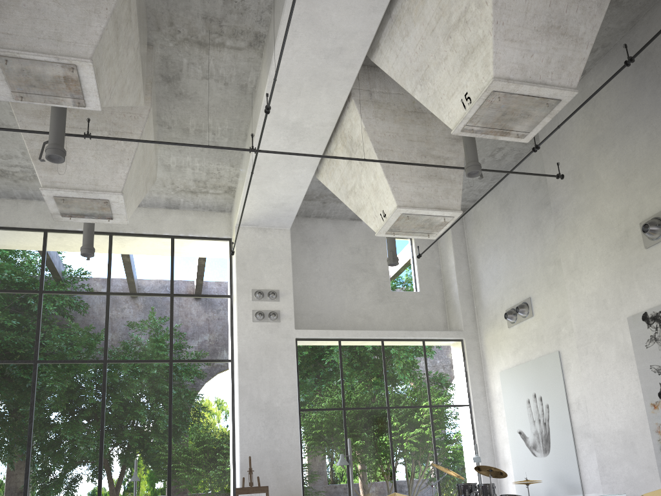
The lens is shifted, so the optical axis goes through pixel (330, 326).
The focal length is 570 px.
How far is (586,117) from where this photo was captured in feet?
34.8

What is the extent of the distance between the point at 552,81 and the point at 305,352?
86.0 ft

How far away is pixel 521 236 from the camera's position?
13.3 metres

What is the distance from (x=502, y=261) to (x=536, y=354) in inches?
104

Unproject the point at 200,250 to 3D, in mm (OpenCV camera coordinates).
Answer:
(-6904, -4032, 30097)

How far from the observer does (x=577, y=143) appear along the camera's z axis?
35.6ft

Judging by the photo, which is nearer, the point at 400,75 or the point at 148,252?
the point at 400,75

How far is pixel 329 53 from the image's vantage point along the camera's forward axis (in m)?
8.70

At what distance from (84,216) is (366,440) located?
2275 centimetres

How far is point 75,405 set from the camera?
2397 cm

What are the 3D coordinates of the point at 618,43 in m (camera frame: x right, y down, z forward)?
(5.00, -4.93, 9.87)

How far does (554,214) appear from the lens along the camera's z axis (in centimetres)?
1149

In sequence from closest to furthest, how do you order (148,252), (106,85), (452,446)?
(106,85) < (148,252) < (452,446)

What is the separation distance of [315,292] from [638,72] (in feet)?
28.3

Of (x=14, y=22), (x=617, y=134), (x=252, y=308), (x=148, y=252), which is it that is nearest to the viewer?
(x=14, y=22)

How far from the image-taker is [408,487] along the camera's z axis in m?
31.4

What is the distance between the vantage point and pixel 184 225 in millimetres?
14731

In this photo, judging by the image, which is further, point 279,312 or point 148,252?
point 148,252

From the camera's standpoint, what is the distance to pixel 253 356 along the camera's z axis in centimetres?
1345

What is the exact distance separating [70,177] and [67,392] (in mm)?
17964

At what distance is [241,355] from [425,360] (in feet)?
15.5

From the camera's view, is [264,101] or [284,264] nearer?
[264,101]

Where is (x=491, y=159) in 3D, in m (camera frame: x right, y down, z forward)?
(3.80, -3.94, 13.38)
